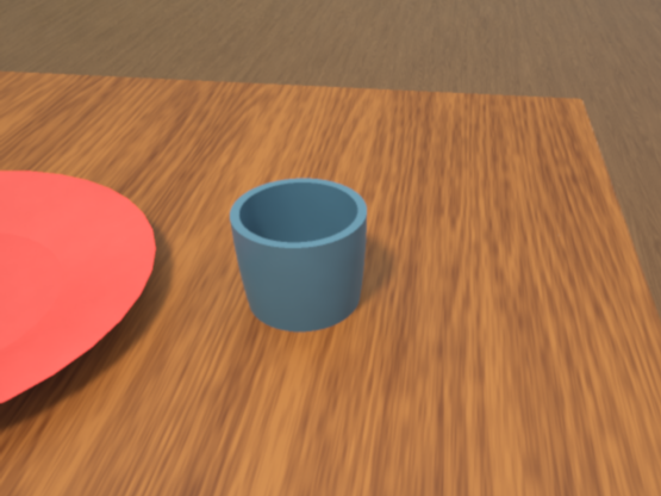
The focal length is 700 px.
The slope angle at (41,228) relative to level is 23°.
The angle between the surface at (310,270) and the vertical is 2°.
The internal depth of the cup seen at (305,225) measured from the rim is 38 millimetres.
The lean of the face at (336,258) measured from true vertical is 2°.
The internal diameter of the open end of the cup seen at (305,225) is 48 millimetres.
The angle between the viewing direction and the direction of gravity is 57°.
